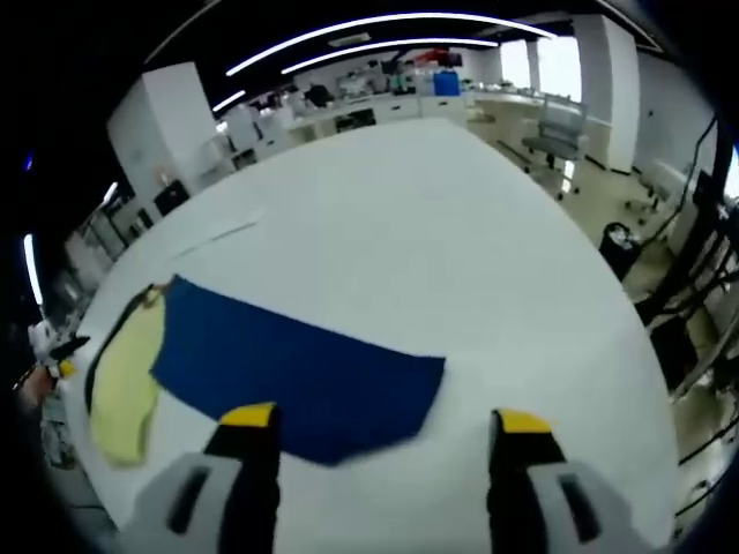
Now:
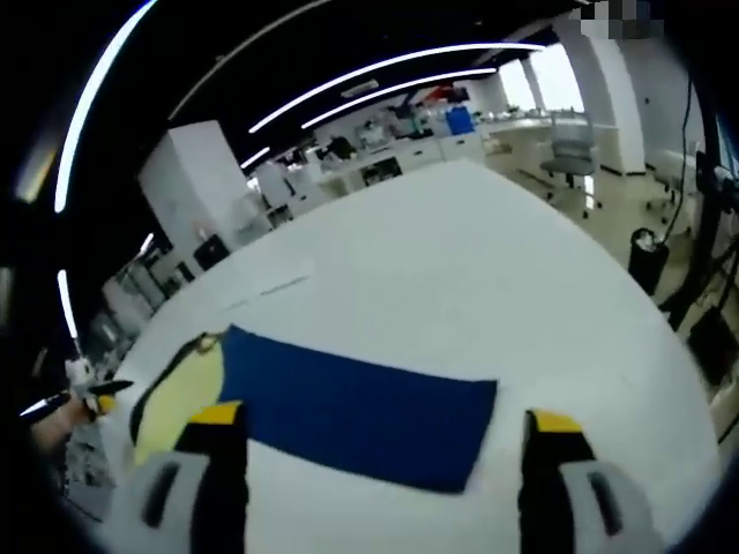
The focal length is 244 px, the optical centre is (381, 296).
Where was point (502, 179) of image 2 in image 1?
[481, 143]
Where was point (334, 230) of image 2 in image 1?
[293, 175]
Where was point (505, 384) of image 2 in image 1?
[452, 362]
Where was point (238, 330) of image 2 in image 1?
[182, 281]
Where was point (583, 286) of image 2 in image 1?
[556, 267]
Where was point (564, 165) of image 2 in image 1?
[546, 145]
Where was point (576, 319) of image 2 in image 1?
[545, 301]
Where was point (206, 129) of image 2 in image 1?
[181, 71]
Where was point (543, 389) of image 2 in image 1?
[500, 375]
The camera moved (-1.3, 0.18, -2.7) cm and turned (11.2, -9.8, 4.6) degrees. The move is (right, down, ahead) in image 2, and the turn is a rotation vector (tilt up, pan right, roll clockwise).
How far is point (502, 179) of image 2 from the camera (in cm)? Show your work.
In image 1: (481, 143)
Lens distortion: too large to triangulate
Depth: about 48.7 cm
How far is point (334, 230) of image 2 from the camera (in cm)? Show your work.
In image 1: (293, 175)
Lens distortion: too large to triangulate
Depth: about 61.3 cm
